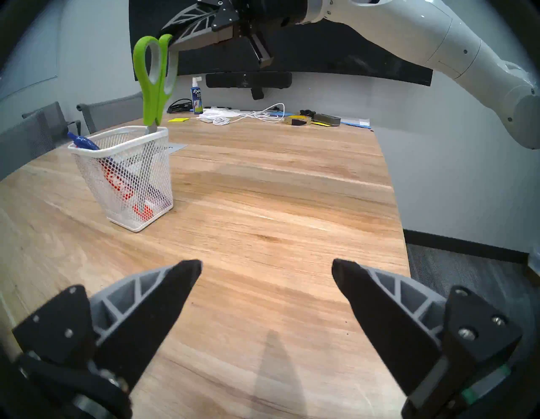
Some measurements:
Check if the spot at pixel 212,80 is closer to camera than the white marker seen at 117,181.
No

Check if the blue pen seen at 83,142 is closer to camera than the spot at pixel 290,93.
Yes

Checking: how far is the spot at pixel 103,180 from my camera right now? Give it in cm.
19.6 centimetres

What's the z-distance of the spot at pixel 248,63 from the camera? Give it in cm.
95.1 centimetres

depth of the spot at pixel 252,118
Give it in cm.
93.3 centimetres

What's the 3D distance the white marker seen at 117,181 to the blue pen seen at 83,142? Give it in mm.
55 millimetres

